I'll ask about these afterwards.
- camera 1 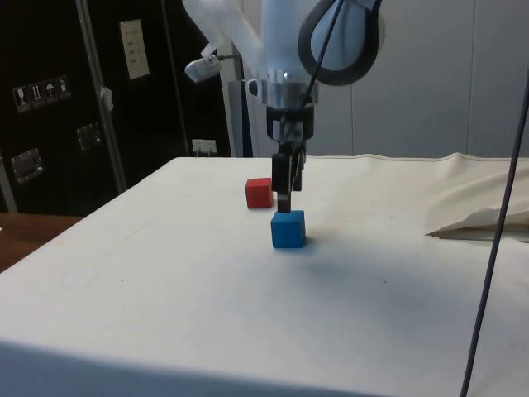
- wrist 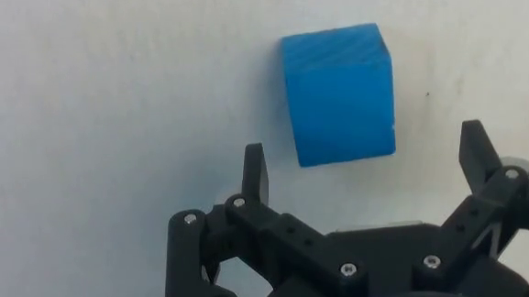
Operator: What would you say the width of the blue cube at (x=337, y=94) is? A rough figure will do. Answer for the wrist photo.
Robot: Approximately 5 centimeters.
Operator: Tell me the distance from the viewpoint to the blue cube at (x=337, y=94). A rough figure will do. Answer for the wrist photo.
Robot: Approximately 26 centimeters.
